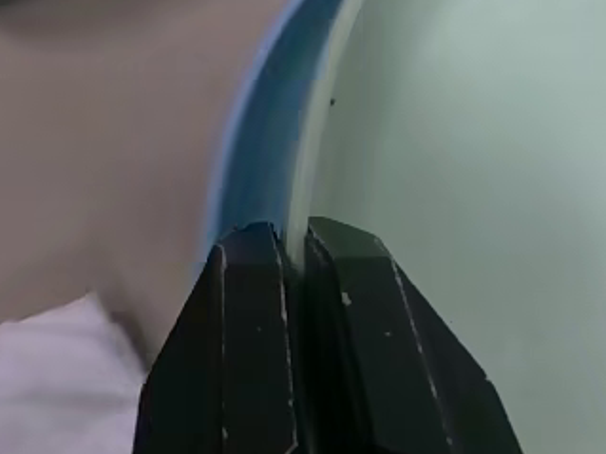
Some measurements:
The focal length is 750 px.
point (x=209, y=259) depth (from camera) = 8.4 cm
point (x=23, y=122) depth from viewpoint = 14.6 cm
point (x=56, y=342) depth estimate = 14.2 cm
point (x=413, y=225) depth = 12.6 cm
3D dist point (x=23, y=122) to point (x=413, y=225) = 8.0 cm
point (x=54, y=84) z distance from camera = 14.9 cm
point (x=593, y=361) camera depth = 14.3 cm
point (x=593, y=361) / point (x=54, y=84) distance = 11.6 cm
